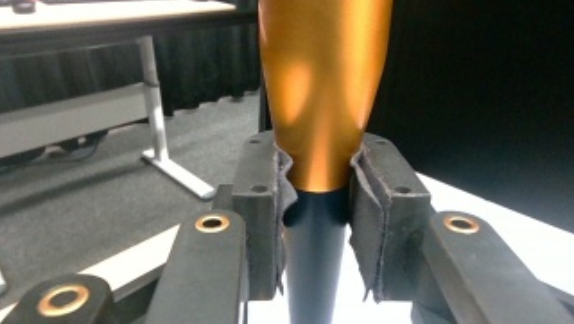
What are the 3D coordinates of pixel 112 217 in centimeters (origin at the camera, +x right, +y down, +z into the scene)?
(-67.6, 21.6, 149.7)

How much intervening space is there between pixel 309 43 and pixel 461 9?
0.440 metres

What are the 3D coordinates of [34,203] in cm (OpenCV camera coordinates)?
(-101.5, 16.7, 155.8)

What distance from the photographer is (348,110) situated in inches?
3.62

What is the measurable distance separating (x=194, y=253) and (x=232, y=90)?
2577 millimetres

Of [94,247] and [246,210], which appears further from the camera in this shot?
[94,247]

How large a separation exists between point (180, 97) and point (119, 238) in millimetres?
1115

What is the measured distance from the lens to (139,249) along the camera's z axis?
15.11 inches

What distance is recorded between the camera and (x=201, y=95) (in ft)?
7.895

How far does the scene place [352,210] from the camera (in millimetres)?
103

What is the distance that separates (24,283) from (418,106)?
1.270 metres

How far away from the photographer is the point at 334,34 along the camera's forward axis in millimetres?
83

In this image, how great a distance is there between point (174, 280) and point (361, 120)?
0.058m

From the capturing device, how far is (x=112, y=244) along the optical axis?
1.358 metres

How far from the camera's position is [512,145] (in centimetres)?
45.5

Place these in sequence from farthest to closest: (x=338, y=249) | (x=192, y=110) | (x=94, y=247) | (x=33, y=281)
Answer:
1. (x=192, y=110)
2. (x=94, y=247)
3. (x=33, y=281)
4. (x=338, y=249)

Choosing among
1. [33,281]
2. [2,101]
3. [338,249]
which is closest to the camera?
[338,249]

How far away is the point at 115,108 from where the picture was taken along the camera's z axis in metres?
1.642

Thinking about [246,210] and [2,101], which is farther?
[2,101]

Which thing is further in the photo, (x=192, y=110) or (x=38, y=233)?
(x=192, y=110)

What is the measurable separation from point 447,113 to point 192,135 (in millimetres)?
1836

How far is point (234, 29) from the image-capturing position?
7.908 ft

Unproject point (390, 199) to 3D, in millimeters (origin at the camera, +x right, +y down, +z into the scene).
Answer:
(21, 8, 78)
